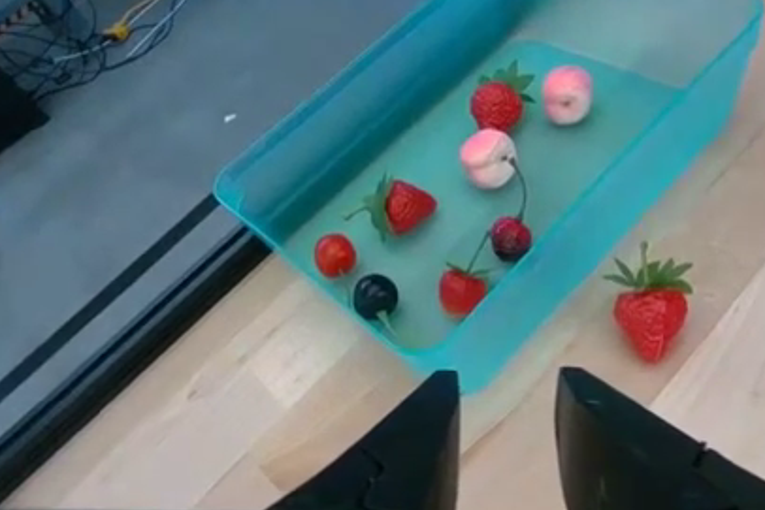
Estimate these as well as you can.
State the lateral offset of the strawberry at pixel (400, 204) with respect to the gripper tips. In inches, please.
About 1.3 in to the left.
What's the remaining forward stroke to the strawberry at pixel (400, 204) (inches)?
Looks like 9.8 in.
